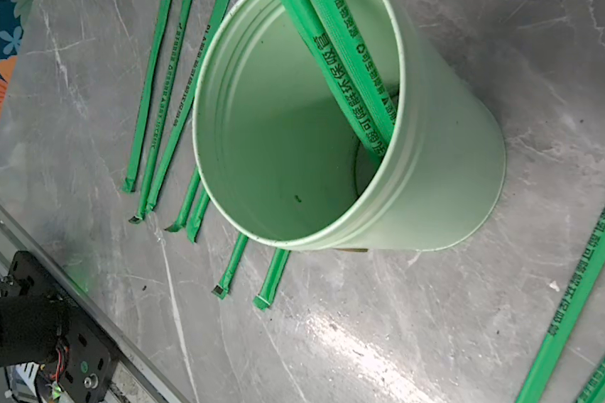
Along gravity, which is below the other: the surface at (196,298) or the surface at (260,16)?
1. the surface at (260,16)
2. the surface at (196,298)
2
